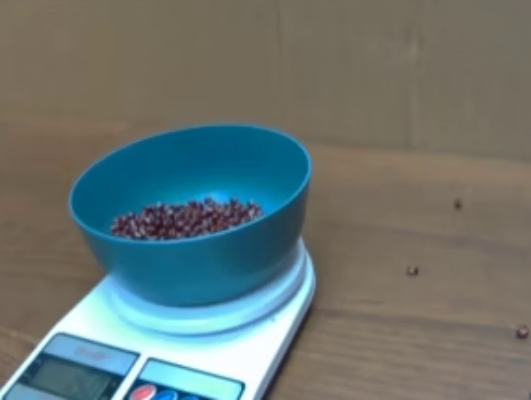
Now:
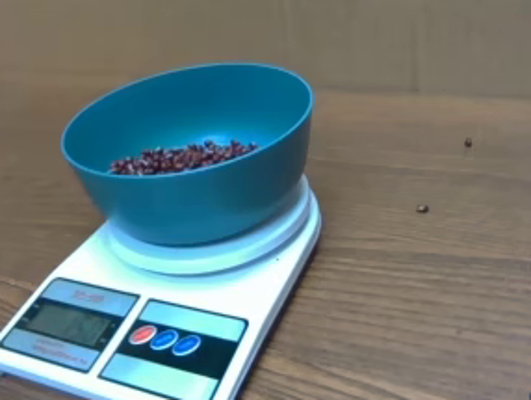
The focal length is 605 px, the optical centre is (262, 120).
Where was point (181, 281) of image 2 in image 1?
[180, 341]
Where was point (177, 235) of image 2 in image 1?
[178, 295]
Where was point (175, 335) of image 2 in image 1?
[174, 396]
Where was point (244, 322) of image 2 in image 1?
[240, 385]
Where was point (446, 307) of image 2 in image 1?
[434, 373]
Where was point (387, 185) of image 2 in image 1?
[379, 245]
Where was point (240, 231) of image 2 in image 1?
[239, 293]
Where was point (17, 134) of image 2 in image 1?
[18, 179]
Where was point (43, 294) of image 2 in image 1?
[45, 350]
